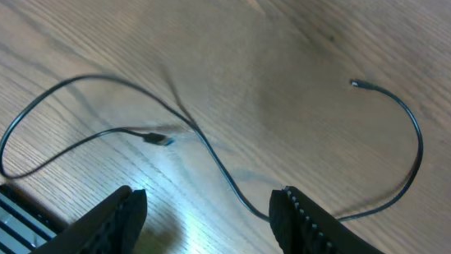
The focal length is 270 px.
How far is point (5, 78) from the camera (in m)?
0.369
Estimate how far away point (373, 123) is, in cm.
35.2
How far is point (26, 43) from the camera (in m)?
0.374
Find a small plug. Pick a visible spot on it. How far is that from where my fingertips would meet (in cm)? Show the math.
Where the fingertips would meet: at (206, 202), depth: about 9.5 cm
Small plug: at (156, 139), depth: about 35.6 cm
Ahead = object depth - fingertip depth = 35.6 - 9.5 = 26.1 cm
Right of the fingertips: about -6.9 cm
Down from the fingertips: about 0.8 cm
Total distance = sqrt(ahead^2 + right^2 + down^2) = sqrt(26.1^2 + (-6.9)^2 + 0.8^2) = 27.0 cm
